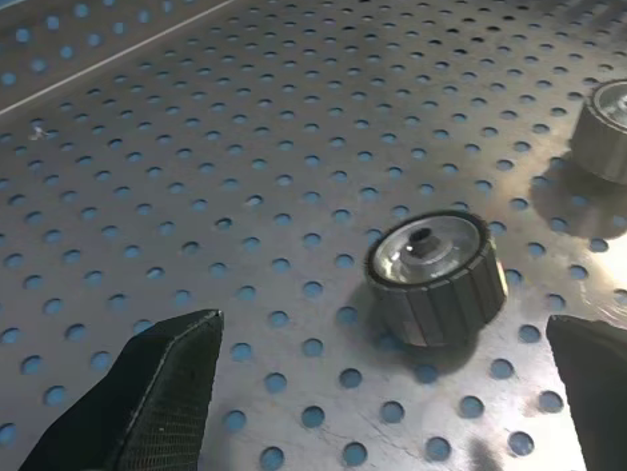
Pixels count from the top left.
Less than 13 cm from the camera: is that where point (176, 344) is? Yes or no?
Answer:
yes
Less than 10 cm from the camera: is that where point (242, 294) is? Yes or no?
Answer:
no
Less than 30 cm from the camera: is that where point (498, 143) is? Yes or no?
Answer:
yes
Less than 40 cm from the camera: is that where point (4, 228) is? Yes or no?
Answer:
yes
Less than 10 cm from the camera: is that where point (316, 122) is? Yes or no?
Answer:
no
Less than 10 cm from the camera: is that where point (142, 448) is? Yes or no?
Answer:
yes
Quick one: depth of point (286, 72)? Tell me briefly.
Answer:
Point (286, 72) appears at a camera distance of 26.5 cm.
Point (176, 344) is how far from point (286, 72)? Tell me briefly.
Answer:
As the crow flies, point (286, 72) to point (176, 344) is 20.6 cm.
